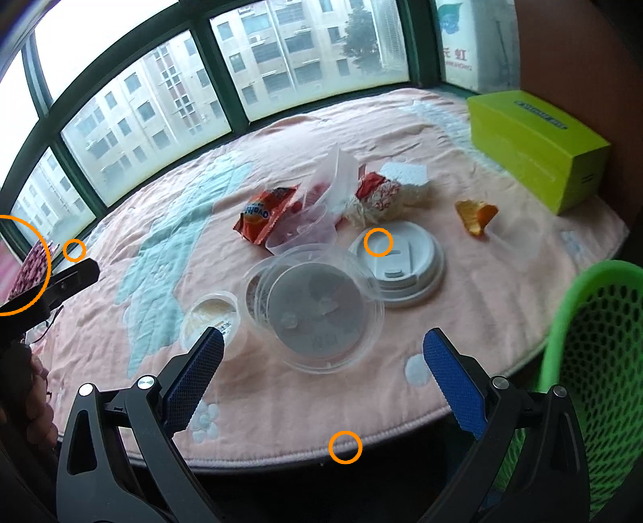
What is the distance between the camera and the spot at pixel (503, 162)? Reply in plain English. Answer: Its depth is about 26.8 cm.
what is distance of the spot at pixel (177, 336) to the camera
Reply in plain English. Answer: Approximately 22.9 cm.
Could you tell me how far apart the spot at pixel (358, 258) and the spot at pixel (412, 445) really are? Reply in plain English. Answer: About 15.9 cm apart.
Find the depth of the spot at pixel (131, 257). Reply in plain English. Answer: It's 37.2 cm away.
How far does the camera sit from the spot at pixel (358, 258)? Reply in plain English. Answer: Looks like 21.0 cm.
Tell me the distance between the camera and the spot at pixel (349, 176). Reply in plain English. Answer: 23.0 cm.
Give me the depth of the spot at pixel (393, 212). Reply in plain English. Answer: Roughly 23.2 cm.
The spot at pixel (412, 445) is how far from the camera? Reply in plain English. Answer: Maybe 13.6 cm.
